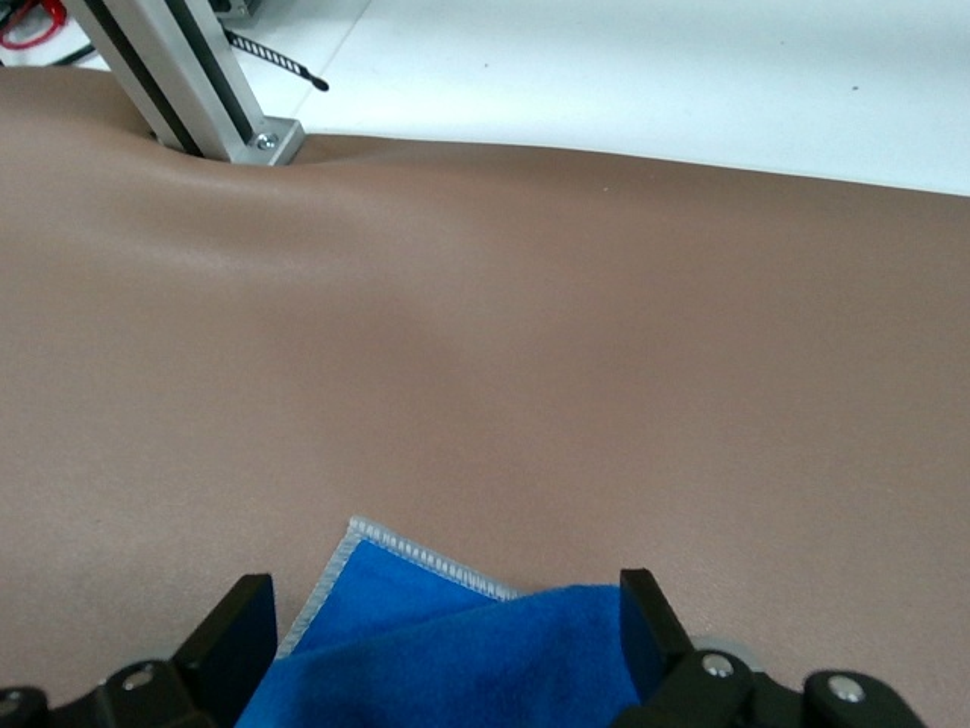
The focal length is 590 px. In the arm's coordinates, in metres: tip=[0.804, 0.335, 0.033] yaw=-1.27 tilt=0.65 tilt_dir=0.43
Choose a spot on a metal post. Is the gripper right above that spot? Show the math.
Metal post: at (182, 76)
Spot straight below the gripper: (464, 597)
Offset right in the picture ≈ -0.120 m
Offset up in the picture ≈ 0.209 m
Picture right, in the arm's axes = (cos(yaw), sin(yaw)) = (cos(-1.27), sin(-1.27)) = (0.296, -0.955)
Picture up, in the arm's axes = (-sin(yaw), cos(yaw)) = (0.955, 0.296)
Move = offset right · picture right + offset up · picture up = -0.120 · (0.296, -0.955) + 0.209 · (0.955, 0.296) = (0.164, 0.176) m
New position = tip + move = (0.804, 0.335) + (0.164, 0.176) = (0.968, 0.511) m
Length of the move = √(0.164² + 0.176²) = 0.241 m
Lined up (within 0.02 m)? 0.241 ≥ 0.02, so no
